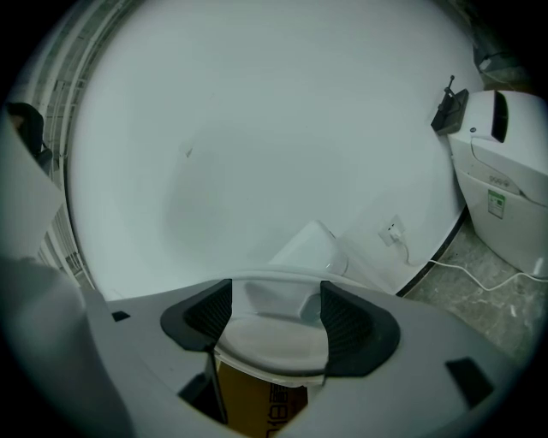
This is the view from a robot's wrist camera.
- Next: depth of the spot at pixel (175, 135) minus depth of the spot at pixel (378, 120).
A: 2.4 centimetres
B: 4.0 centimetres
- B
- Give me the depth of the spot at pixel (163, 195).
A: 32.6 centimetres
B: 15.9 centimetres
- A
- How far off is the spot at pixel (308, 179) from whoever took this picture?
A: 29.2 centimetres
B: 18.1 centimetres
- A
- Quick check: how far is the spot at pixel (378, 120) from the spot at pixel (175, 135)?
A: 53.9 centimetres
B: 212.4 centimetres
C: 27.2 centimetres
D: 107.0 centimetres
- A
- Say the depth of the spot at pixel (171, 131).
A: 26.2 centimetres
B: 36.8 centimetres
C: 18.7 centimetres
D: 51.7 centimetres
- A
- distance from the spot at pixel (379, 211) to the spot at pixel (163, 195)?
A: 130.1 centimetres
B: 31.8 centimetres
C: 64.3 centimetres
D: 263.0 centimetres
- C
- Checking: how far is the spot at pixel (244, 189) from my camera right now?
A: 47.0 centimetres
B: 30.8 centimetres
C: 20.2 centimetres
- B
